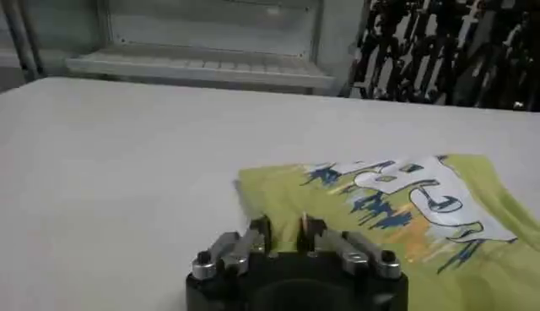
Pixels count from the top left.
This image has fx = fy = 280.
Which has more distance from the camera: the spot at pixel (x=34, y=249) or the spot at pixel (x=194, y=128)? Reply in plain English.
My answer is the spot at pixel (x=194, y=128).
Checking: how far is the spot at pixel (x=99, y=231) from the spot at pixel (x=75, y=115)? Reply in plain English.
Straight line: 22.7 centimetres.
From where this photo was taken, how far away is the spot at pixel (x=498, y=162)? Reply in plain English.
Approximately 34.5 centimetres.
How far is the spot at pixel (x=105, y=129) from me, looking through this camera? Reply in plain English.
32.5 centimetres, roughly.
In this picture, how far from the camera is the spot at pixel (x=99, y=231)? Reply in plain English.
The spot at pixel (x=99, y=231) sits about 19.6 centimetres away.
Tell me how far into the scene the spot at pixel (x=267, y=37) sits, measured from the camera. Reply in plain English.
Roughly 126.6 centimetres from the viewpoint.
